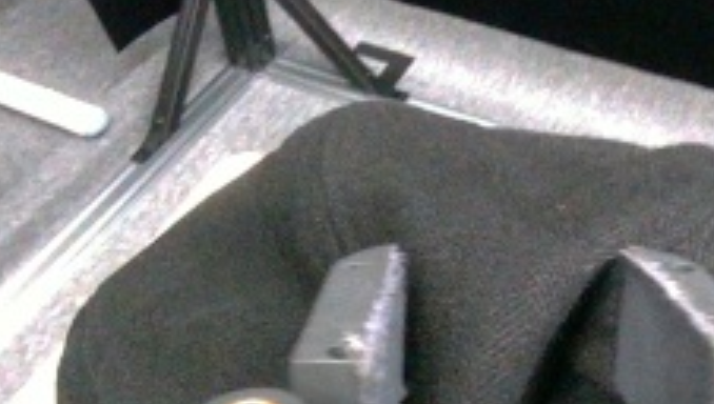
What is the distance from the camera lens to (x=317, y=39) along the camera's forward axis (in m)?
1.47

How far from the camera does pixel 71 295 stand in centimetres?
125.8

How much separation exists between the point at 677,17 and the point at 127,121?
1145 millimetres

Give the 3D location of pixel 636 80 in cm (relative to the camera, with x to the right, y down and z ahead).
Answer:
(60.2, -26.3, 143.2)

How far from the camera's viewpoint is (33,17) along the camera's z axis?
1.83 metres

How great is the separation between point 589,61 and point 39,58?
1253mm

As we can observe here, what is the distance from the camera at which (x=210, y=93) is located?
1.60m

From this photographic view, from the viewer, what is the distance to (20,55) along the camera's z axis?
1727 millimetres

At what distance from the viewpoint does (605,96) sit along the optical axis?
4.627 feet

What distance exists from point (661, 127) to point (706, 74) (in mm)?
147

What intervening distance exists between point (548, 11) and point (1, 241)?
3.796ft

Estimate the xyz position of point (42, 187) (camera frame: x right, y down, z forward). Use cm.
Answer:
(-60.5, -2.3, 143.7)

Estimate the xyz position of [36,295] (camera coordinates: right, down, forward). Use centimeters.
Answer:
(-55.0, 16.5, 126.3)

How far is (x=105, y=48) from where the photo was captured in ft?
5.69

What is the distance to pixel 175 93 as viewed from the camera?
58.02 inches

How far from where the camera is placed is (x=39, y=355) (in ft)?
3.87
